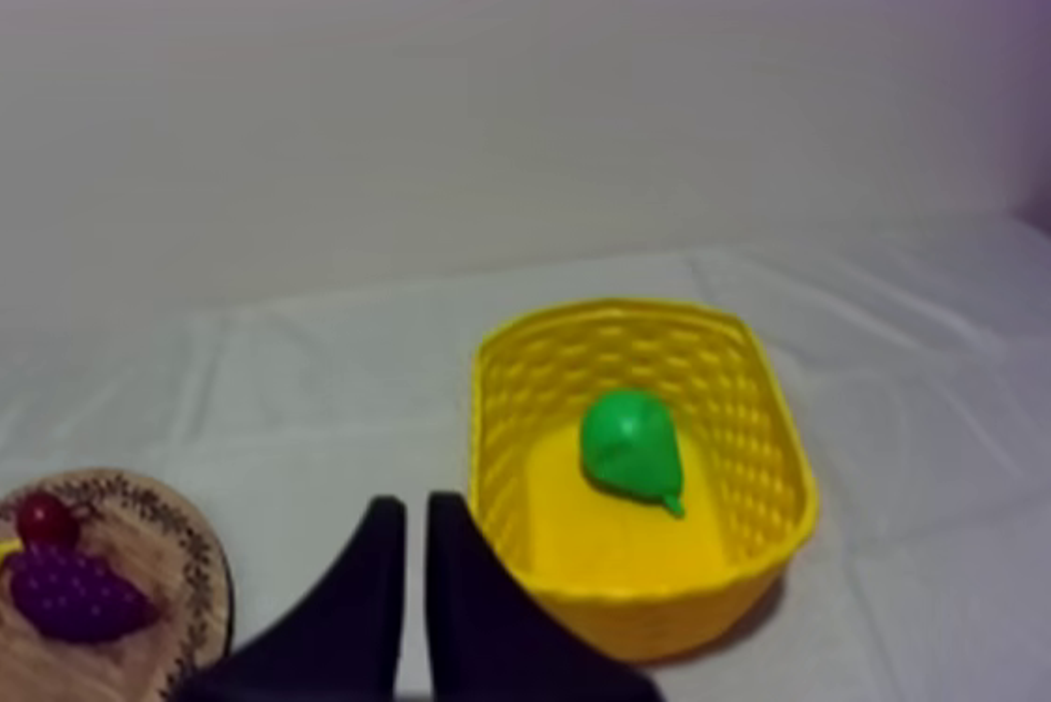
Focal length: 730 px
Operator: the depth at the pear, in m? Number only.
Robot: 0.436
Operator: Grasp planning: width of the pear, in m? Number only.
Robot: 0.063
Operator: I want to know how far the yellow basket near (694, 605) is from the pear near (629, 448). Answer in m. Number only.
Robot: 0.142
